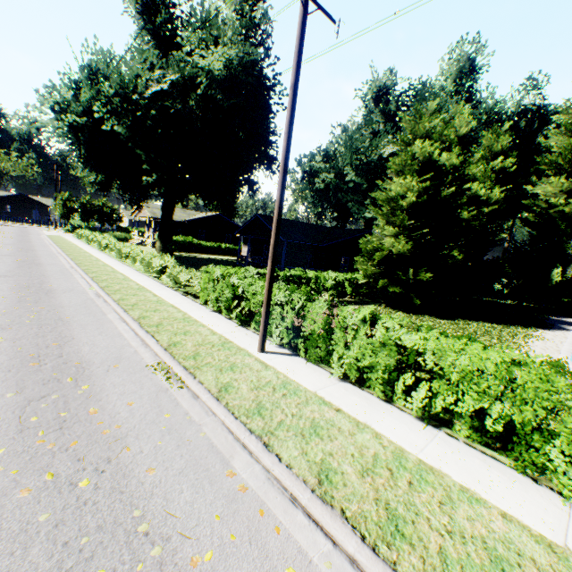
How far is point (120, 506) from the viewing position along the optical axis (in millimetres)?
3268

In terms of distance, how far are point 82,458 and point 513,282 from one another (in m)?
38.2

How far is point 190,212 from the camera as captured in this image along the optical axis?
49.1m

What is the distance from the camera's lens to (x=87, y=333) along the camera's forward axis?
7.99 meters

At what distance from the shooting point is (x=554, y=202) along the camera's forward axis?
26.9 m

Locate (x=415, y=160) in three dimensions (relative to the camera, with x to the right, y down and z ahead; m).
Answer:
(7.68, -7.47, 17.02)

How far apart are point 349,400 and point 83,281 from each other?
14648 millimetres

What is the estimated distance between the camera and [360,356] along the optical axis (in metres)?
6.54

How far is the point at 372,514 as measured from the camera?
11.4ft

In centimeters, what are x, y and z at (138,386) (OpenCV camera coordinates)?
(-295, 202, 574)

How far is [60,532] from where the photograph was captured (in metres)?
2.92

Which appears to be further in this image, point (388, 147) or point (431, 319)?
point (388, 147)

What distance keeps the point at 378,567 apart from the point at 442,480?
6.14 feet

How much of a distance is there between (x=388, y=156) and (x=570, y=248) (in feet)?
63.0

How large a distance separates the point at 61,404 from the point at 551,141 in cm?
4164

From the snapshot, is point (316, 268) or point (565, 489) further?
point (316, 268)

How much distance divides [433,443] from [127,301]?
36.6ft

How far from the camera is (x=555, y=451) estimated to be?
13.8 feet

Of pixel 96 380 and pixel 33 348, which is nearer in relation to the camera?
pixel 96 380

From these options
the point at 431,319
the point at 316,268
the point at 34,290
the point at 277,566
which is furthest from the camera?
the point at 316,268

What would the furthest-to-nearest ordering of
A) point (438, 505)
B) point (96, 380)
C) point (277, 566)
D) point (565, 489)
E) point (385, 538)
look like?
point (96, 380) > point (565, 489) > point (438, 505) > point (385, 538) > point (277, 566)

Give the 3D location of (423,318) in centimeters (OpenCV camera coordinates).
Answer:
(776, 185, 1619)

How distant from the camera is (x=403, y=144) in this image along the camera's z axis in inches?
690
